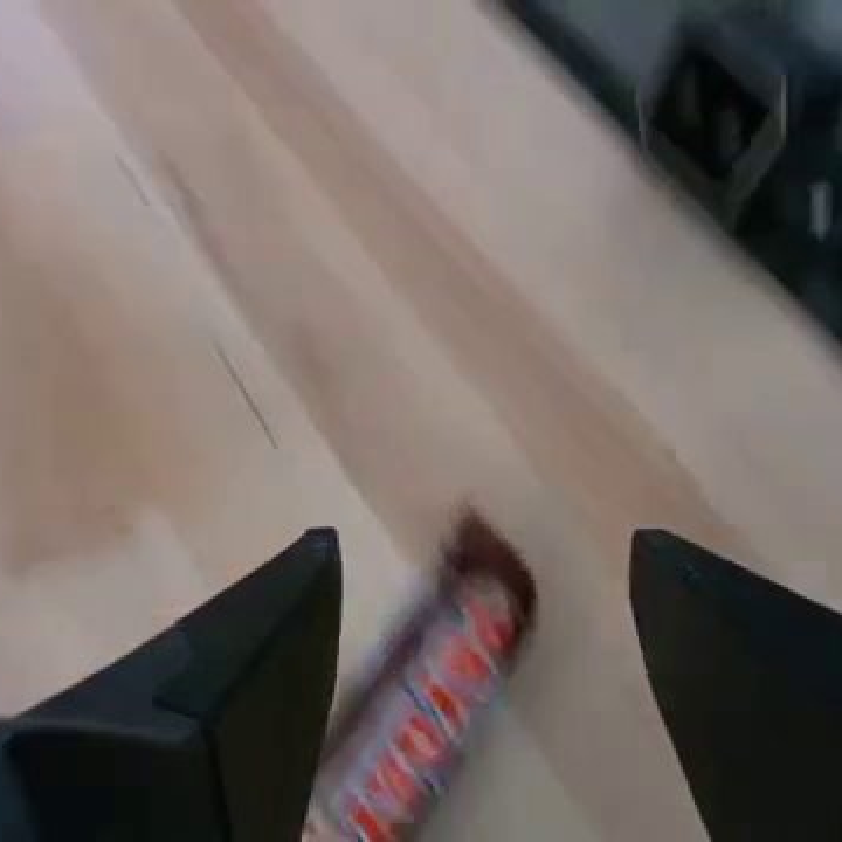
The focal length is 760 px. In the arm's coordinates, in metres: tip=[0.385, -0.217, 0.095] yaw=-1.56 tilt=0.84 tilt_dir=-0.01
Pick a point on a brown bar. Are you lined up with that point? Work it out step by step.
Brown bar: pixel (433, 698)
Going straight down, the gripper lands at: (462, 655)
Offset right in the picture ≈ -0.006 m
Offset up in the picture ≈ -0.009 m
Picture right, in the arm's axes = (cos(yaw), sin(yaw)) = (cos(-1.56), sin(-1.56)) = (0.011, -1.000)
Picture up, in the arm's axes = (-sin(yaw), cos(yaw)) = (1.000, 0.011)
Move = offset right × picture right + offset up × picture up = -0.006 × (0.011, -1.000) + (-0.009) × (1.000, 0.011) = (-0.009, 0.006) m
New position = tip + move = (0.385, -0.217) + (-0.009, 0.006) = (0.376, -0.211) m
Distance to move = √((-0.009)² + 0.006²) = 0.011 m
Lined up (within 0.02 m)? 0.011 < 0.02, so yes
